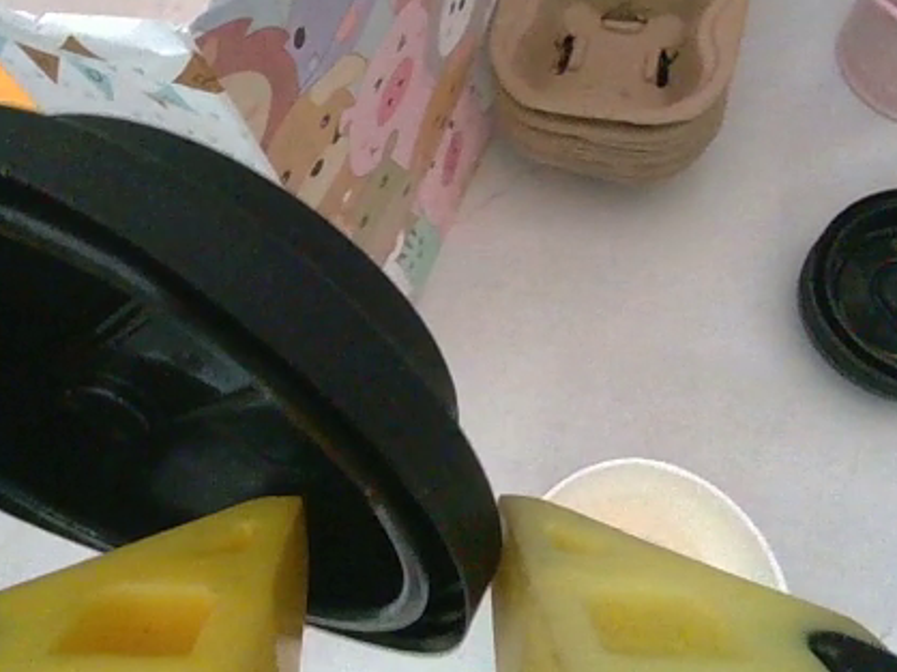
Tell me if the fingertips are on the left or right side of the cup as seen in the image.
=> left
As seen in the frame, should the cup be carried up or down to reach the round black lid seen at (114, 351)?
=> up
Which way, left or right, should the round black lid be dragged across the image to reach the cup?
=> right
The cup is the target. Does the round black lid need to go farther from the camera or closer to it to reach it? Answer with one word.
=> farther
